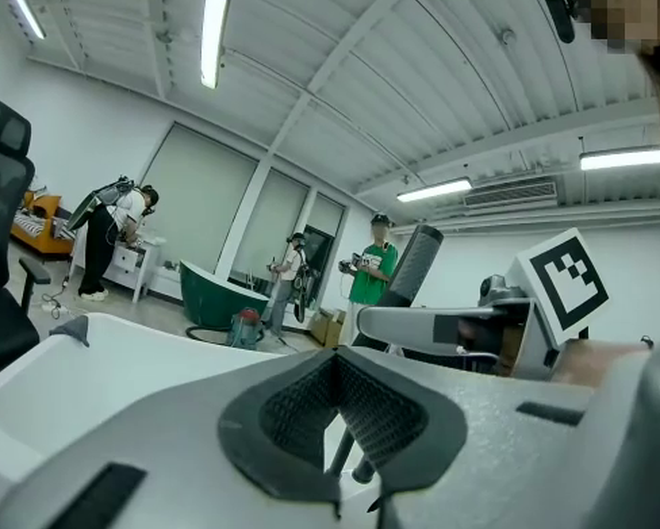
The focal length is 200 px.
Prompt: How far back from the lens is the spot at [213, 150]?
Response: 2.66 meters or so.

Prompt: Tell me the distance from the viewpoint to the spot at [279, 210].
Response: Depth: 3.33 meters.

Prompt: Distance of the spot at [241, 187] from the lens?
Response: About 2.97 meters from the camera.

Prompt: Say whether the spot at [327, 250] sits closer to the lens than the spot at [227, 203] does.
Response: nope

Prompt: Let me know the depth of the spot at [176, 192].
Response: Depth: 2.48 meters.

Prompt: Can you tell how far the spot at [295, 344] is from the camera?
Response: Around 2.85 meters.

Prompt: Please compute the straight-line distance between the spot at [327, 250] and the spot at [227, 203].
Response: I get 1.96 meters.

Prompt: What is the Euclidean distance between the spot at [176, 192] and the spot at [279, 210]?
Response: Looks like 1.65 meters.

